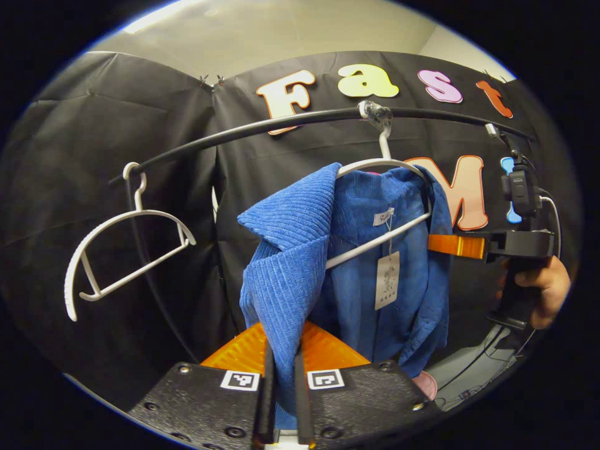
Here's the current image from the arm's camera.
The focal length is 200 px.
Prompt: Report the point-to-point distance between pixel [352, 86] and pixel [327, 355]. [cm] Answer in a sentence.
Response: Taking depth into account, pixel [352, 86] and pixel [327, 355] are 83.8 centimetres apart.

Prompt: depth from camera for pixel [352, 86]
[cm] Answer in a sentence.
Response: Seen from the camera, pixel [352, 86] lies at a depth of 55.8 centimetres.

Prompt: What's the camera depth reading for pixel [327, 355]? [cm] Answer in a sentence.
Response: The distance between the lens and pixel [327, 355] is 8.0 centimetres.

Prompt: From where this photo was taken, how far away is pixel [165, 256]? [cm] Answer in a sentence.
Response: Pixel [165, 256] appears at a camera distance of 29.3 centimetres.

